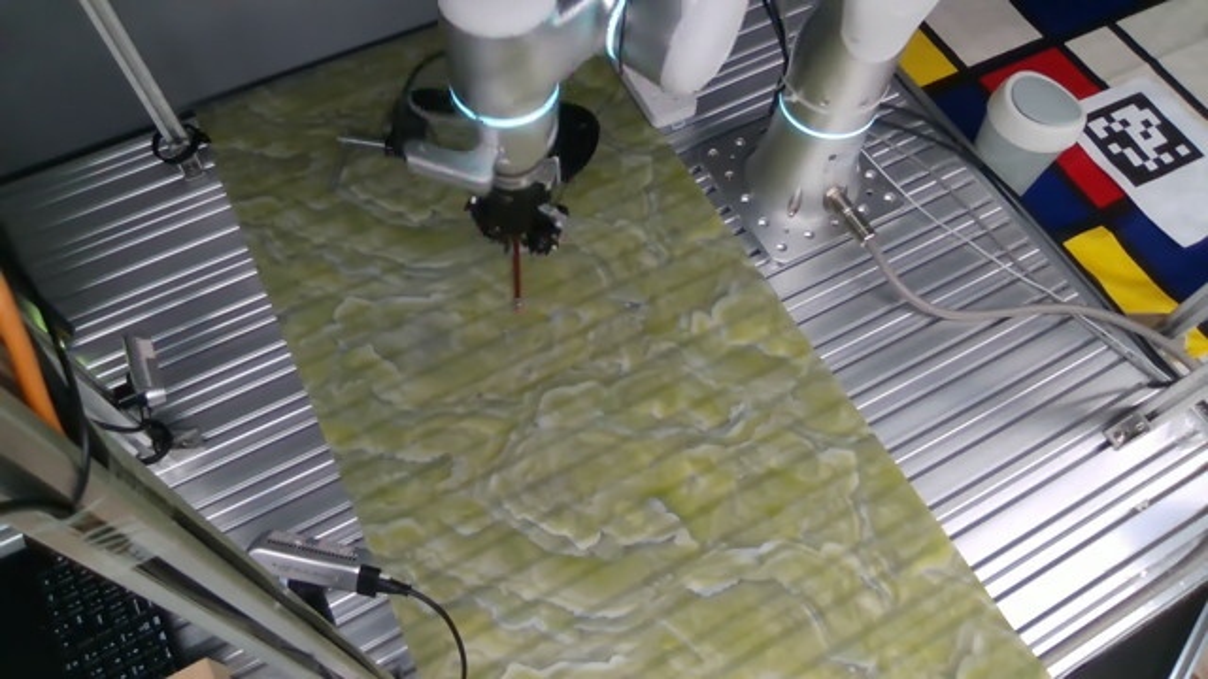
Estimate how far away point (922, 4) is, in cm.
90.4
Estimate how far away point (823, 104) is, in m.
1.035
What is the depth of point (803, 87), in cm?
103.8
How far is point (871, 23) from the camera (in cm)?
90.7
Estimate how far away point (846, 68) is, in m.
0.979
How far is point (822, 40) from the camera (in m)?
0.973
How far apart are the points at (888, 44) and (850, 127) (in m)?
0.134
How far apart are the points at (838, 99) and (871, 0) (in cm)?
15.6
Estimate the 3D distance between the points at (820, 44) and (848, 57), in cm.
3.7
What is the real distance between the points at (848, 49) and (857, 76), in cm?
4.3
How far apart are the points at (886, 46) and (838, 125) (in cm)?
12.7
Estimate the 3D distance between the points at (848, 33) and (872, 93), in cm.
11.1
